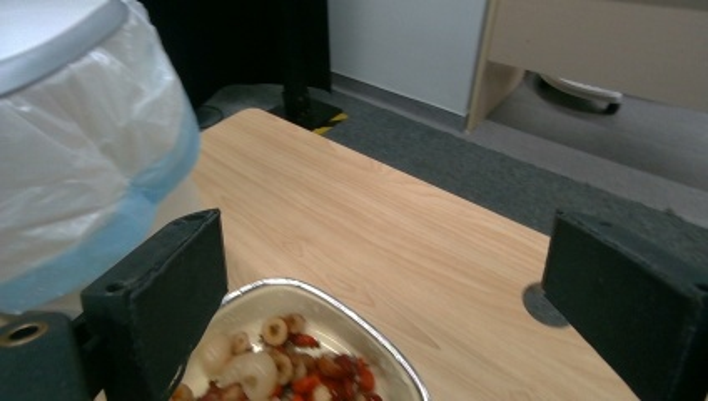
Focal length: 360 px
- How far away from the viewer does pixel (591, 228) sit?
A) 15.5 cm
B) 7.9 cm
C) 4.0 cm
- B) 7.9 cm
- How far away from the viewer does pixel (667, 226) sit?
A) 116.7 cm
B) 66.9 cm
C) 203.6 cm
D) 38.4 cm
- A) 116.7 cm
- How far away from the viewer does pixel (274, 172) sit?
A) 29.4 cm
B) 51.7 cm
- B) 51.7 cm
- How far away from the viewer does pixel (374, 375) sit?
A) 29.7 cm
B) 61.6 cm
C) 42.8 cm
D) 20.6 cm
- D) 20.6 cm
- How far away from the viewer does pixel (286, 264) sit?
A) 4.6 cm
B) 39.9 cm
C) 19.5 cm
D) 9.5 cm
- B) 39.9 cm
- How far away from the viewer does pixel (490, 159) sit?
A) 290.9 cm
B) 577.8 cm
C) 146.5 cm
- C) 146.5 cm
